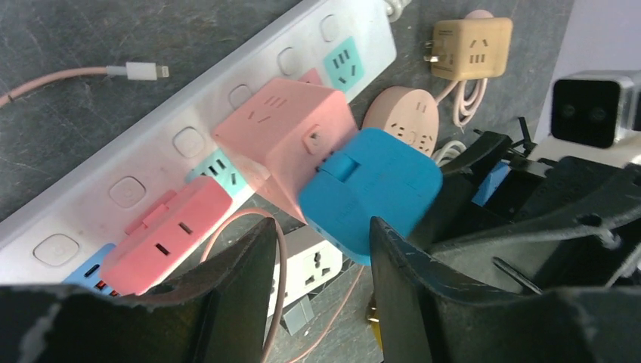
Measured across, the blue plug at pixel 377,181 comes to 2.2 in.
The distance between the camera and the blue plug at pixel 377,181 comes out to 6.7 in.
The distance from the camera to the pink adapter at pixel 288,128 is 6.4 in.
